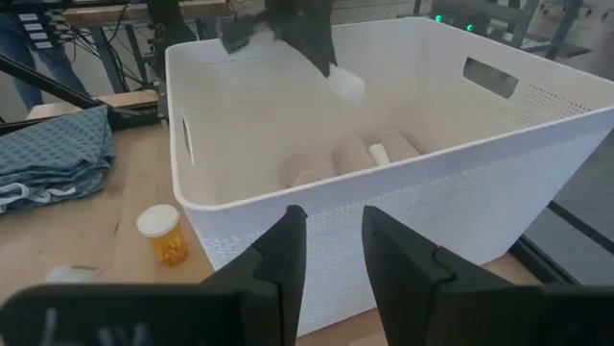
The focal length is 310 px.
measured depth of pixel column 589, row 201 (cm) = 156
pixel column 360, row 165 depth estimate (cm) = 47
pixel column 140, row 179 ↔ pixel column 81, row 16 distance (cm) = 147
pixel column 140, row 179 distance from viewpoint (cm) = 51
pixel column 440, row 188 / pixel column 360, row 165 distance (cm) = 26
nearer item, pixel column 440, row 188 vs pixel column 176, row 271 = pixel column 440, row 188
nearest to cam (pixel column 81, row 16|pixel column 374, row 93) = pixel column 374, row 93
